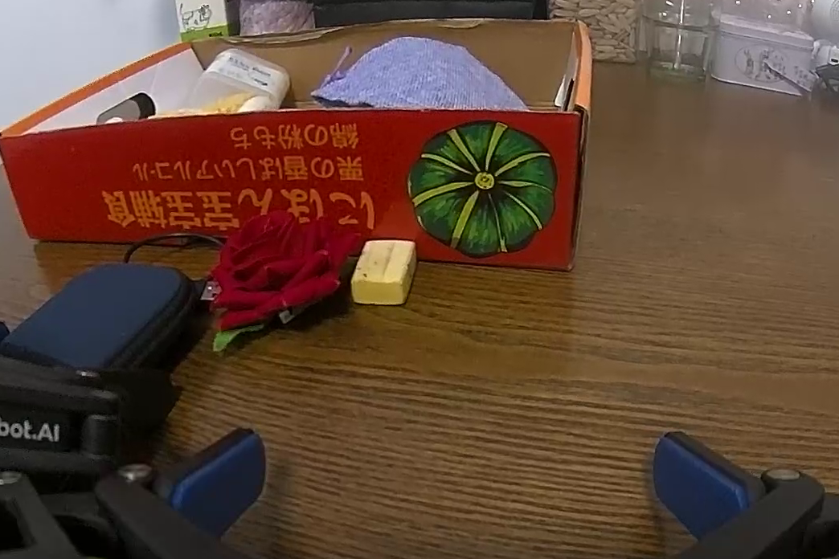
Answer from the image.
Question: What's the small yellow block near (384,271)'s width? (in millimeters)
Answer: Maybe 25 mm.

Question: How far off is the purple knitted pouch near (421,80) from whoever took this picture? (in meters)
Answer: About 0.32 m from the camera.

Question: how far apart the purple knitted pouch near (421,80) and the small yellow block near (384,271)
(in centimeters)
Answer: 14 cm

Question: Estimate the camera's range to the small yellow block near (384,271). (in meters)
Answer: Roughly 0.24 m from the viewpoint.

